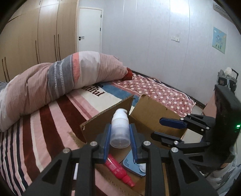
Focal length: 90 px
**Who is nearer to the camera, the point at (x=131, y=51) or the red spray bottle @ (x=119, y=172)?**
The red spray bottle @ (x=119, y=172)

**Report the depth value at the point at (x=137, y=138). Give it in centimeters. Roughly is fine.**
9cm

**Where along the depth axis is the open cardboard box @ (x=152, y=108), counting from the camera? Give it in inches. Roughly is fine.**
9in

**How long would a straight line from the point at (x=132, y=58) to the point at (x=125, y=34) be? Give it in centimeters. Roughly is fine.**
67cm

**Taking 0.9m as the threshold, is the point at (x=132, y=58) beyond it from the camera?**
Yes

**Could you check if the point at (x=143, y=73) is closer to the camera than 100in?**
Yes

